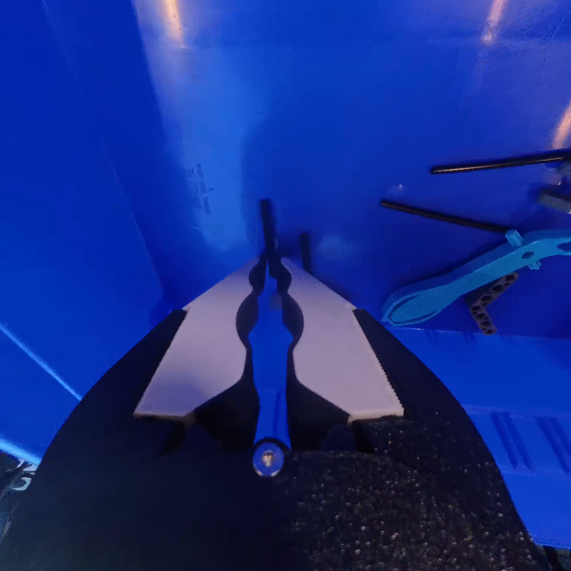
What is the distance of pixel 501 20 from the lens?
8.6cm

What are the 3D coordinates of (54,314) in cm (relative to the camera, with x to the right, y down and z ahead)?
(-9.2, 1.2, 10.5)

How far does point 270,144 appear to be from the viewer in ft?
0.375

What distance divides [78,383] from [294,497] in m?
0.120

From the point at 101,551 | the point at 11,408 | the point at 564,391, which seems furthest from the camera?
the point at 564,391

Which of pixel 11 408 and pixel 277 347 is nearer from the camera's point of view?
pixel 11 408

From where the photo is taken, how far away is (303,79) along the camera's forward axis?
0.099 metres

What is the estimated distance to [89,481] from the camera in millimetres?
51

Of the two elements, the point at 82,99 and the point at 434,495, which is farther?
the point at 82,99

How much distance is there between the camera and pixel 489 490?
0.053 metres

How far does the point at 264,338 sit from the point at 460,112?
0.150 meters

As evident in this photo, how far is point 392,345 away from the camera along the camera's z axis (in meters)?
0.084

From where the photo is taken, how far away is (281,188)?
12.6cm

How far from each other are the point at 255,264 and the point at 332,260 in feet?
0.162

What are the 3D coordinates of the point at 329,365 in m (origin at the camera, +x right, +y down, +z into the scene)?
(0.012, 0.022, 0.076)

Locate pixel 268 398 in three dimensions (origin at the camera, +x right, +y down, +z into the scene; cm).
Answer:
(-1.0, 6.7, 16.1)

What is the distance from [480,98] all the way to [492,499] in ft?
0.393

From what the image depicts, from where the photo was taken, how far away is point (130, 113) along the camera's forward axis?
0.360 ft

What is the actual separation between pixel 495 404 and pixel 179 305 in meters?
0.199

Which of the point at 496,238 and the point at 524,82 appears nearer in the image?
the point at 524,82

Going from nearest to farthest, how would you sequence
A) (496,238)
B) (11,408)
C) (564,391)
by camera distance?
(11,408) < (496,238) < (564,391)

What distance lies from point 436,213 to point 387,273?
0.040 m

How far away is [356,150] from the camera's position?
0.373ft
